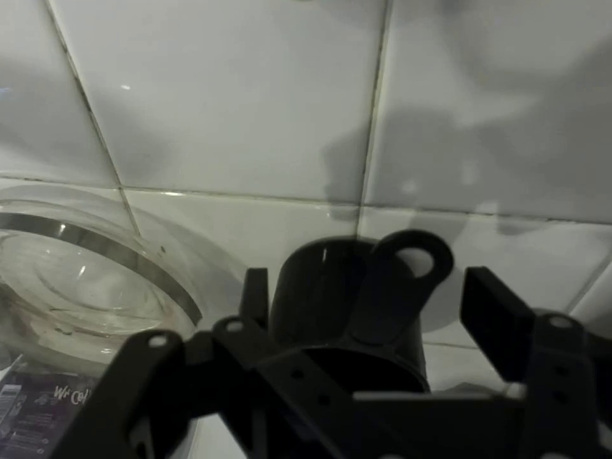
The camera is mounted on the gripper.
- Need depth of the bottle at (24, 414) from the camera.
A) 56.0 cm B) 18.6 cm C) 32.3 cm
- C)
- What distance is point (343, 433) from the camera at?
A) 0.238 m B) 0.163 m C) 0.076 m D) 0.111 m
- C)
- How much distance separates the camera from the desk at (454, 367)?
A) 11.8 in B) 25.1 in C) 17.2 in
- A)
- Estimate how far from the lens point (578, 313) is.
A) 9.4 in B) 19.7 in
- A)
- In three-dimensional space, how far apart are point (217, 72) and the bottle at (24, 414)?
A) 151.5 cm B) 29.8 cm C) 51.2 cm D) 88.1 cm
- B)
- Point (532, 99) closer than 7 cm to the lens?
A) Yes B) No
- B)
